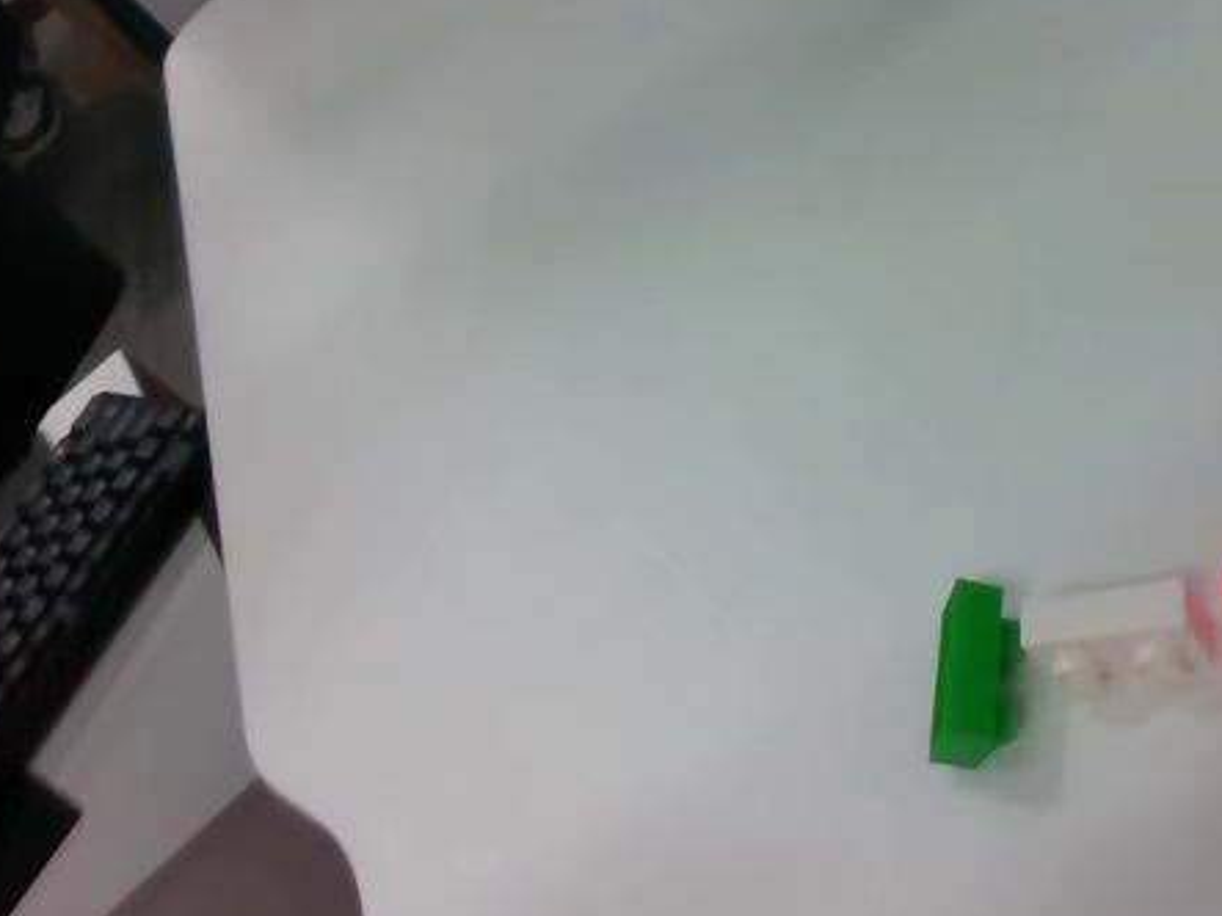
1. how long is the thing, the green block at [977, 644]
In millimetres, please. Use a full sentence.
The longest visible dimension of the green block at [977, 644] is 33 mm.
